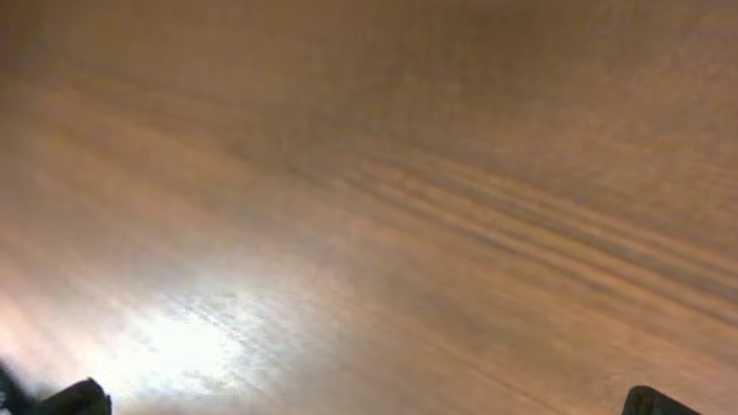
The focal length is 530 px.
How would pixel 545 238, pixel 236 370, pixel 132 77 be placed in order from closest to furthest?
1. pixel 545 238
2. pixel 236 370
3. pixel 132 77

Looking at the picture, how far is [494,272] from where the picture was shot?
301 millimetres

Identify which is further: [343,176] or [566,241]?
[343,176]

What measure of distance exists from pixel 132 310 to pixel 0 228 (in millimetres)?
293

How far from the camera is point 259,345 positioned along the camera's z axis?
0.39 metres

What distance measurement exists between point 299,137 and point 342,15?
0.309 ft

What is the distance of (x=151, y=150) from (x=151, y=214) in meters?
0.06

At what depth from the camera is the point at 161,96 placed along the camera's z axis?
1.620ft

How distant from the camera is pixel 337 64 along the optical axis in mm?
385

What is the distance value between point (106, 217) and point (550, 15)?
43.7cm

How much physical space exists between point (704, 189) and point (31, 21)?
75.8 cm

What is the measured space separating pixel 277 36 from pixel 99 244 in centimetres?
27.5

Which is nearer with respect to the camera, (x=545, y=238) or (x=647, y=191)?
(x=647, y=191)

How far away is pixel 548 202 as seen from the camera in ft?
0.95

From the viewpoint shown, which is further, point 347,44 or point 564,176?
point 347,44

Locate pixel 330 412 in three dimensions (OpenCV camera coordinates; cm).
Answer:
(-2.5, 13.6, 34.6)

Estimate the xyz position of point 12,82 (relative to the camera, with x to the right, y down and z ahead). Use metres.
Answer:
(-0.460, -0.161, 0.673)

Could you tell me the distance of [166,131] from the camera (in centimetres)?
48.3

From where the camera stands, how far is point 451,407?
303 mm

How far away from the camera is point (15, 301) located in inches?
23.30

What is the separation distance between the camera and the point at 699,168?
0.836ft

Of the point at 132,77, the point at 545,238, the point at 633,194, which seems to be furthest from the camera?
the point at 132,77

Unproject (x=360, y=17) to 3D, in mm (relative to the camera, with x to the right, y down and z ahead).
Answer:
(-6, -136, 380)
